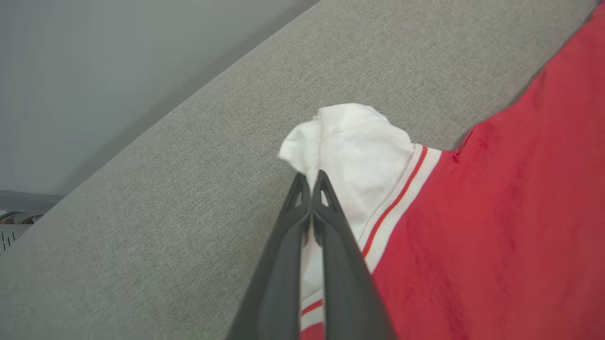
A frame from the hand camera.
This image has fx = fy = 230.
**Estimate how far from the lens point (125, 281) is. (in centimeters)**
17.1 centimeters.

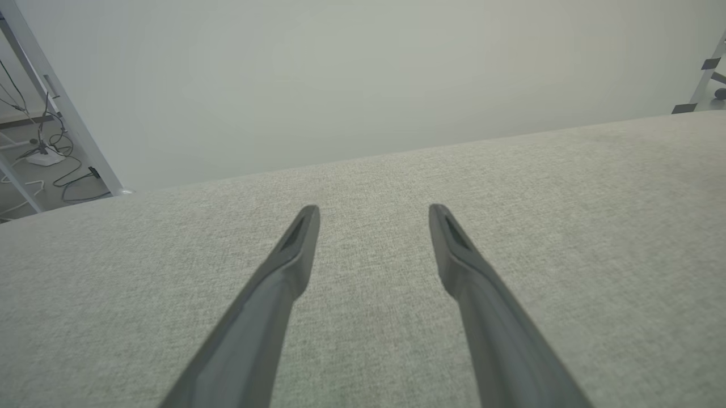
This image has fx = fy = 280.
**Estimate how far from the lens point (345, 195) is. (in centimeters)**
21.4 centimeters.

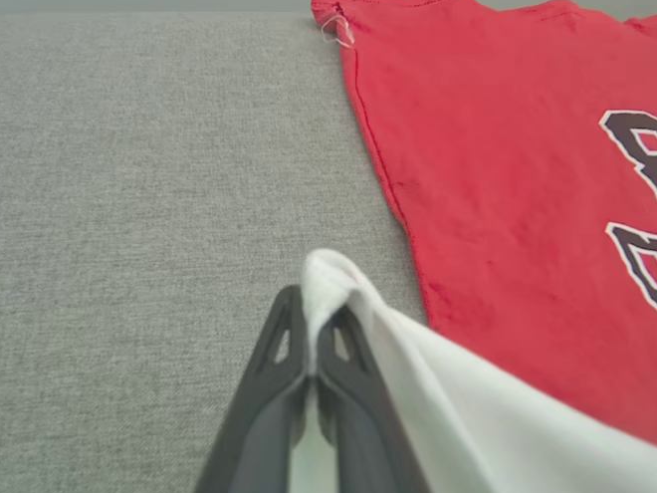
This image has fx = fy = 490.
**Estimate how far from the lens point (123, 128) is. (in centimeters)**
22.1 centimeters.

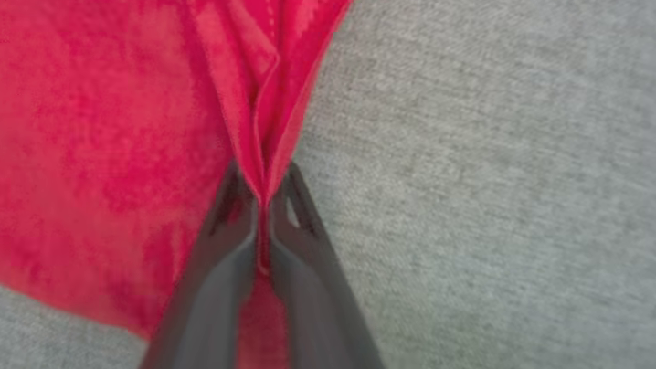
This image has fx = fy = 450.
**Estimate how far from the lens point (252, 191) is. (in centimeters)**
8.9 centimeters.

